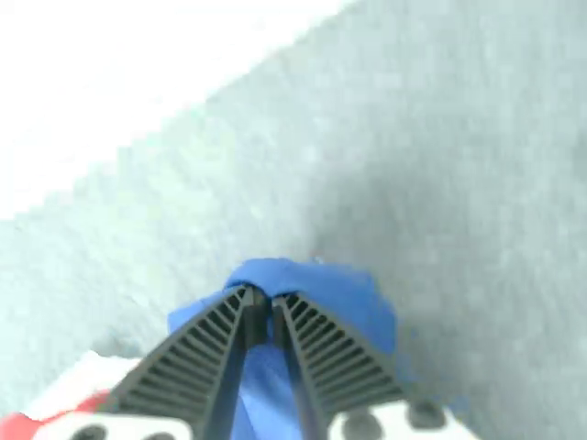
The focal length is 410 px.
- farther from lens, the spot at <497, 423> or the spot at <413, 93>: spot at <413, 93>
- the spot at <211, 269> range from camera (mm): 381
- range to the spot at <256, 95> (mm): 425
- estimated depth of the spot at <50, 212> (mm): 451
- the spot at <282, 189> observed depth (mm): 386
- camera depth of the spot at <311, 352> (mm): 99
